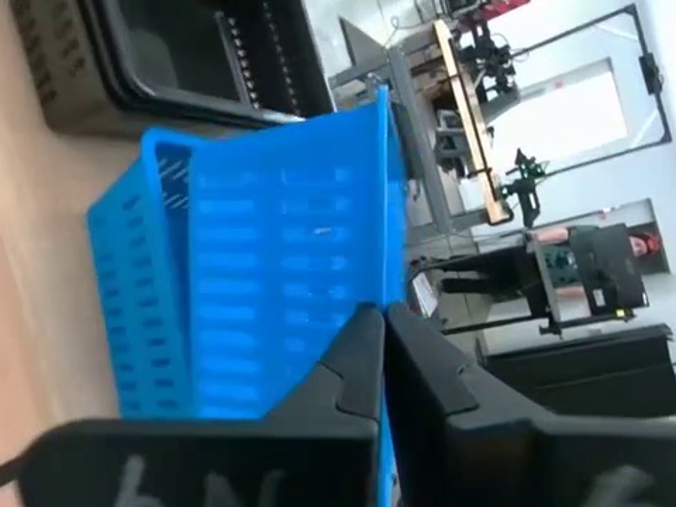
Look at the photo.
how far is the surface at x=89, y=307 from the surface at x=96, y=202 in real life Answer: 0.080 metres
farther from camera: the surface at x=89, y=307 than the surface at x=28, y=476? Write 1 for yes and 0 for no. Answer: 1
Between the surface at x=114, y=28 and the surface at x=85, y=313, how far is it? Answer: 0.203 metres
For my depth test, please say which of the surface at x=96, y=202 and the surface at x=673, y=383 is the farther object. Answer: The surface at x=673, y=383
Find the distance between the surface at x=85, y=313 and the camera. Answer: 0.332 metres
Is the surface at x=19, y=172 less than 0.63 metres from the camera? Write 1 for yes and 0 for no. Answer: 1
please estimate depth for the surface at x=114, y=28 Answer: 0.309 metres
